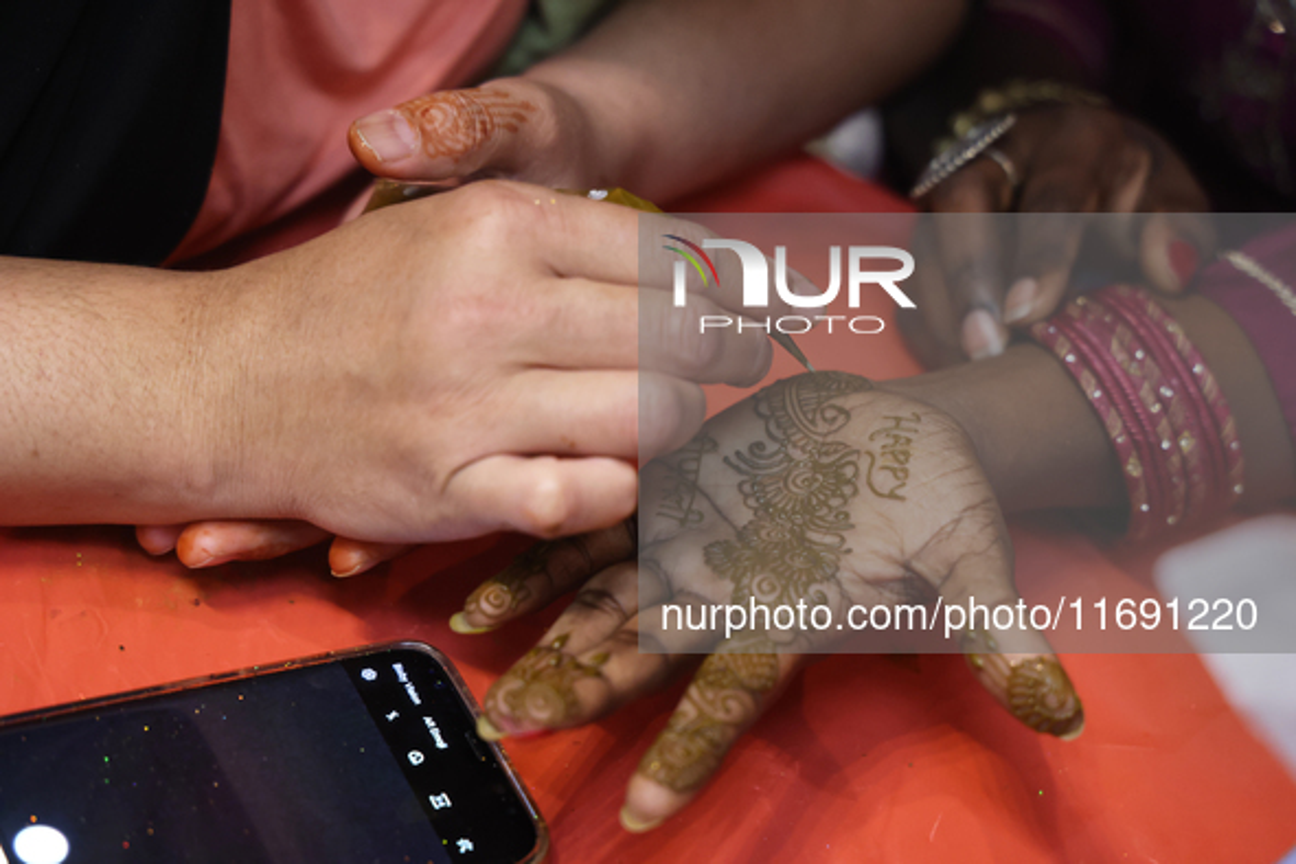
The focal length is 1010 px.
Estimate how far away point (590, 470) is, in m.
0.192
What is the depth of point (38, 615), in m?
0.209
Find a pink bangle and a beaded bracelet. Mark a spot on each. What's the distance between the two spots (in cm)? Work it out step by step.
Pink bangle: pixel (1180, 408), depth ≈ 25.3 cm
Beaded bracelet: pixel (1152, 406), depth ≈ 25.2 cm
Gap across the image ≈ 0.8 cm
Depth gap = 25.3 - 25.2 = 0.1 cm
Straight-line distance = √(gap across the image² + depth gap²) = √(0.8² + 0.1²) = 0.8 cm
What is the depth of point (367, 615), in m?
0.226
